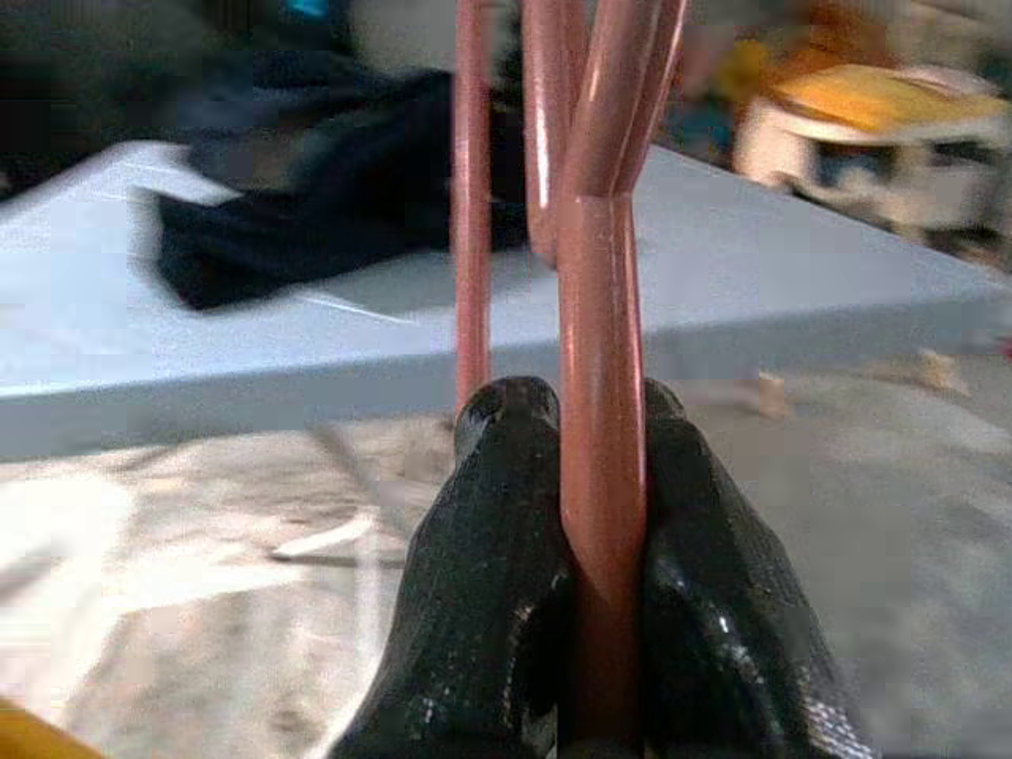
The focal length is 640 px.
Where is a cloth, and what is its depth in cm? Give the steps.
Pixel: (356, 196)
Edge pixels: (302, 282), (305, 53)
Size in the image = √((305 - 302)² + (282 - 53)²) = 229 px
Actual size ≈ 13.7 cm
Distance from the camera = focal length × actual size / size in the image = 640 × 13.7 / 229 = 38.3 cm
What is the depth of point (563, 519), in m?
0.06
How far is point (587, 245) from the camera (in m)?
0.06
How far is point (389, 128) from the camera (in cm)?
40.1
